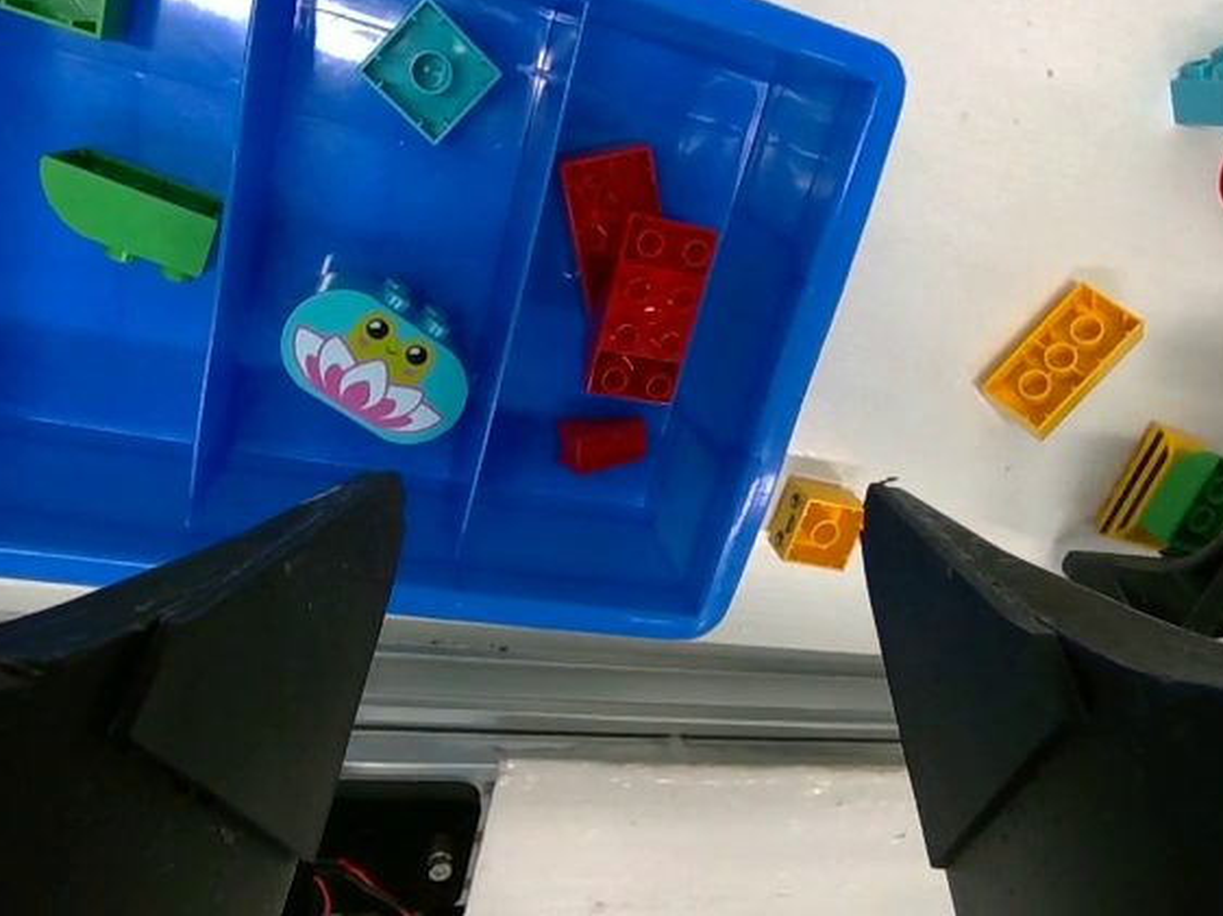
[request] would the yellow brick at <1084, 338> be more than 5.7 centimeters across
Yes or no?
[reply] no
[request] length the yellow brick at <1084, 338> please
Reply in plain English.
[reply] I make the yellow brick at <1084, 338> about 6.4 centimeters.
[request] Which is the more distant of the bright-blue divided plastic tray and the small green plastic brick at <1206, 490>? Reply in plain English.
[reply] The small green plastic brick sits farther back.
